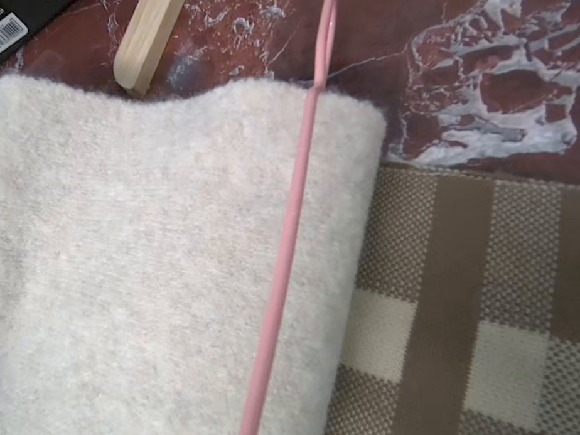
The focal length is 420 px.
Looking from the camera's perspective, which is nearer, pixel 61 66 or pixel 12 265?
pixel 12 265

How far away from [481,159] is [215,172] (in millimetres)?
116

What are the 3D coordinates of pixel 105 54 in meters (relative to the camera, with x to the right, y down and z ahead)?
(-0.142, -0.116, 0.311)

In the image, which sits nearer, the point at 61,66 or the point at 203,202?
the point at 203,202

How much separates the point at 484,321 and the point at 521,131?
7.9 centimetres

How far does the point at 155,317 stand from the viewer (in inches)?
6.82

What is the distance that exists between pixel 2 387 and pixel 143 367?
0.082 metres

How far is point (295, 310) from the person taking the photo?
0.531 feet

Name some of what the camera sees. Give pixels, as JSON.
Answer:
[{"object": "pink hanger", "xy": [279, 289]}]

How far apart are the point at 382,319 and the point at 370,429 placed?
0.137 ft

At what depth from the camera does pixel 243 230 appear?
0.176 metres

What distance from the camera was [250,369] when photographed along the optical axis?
15.8cm

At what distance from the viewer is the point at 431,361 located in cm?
17.8

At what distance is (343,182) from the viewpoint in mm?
175

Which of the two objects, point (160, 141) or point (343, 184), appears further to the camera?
point (160, 141)

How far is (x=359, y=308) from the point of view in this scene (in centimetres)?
19.2

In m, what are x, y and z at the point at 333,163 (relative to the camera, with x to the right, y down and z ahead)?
(0.016, -0.020, 0.177)

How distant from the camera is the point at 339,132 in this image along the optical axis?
0.589 feet
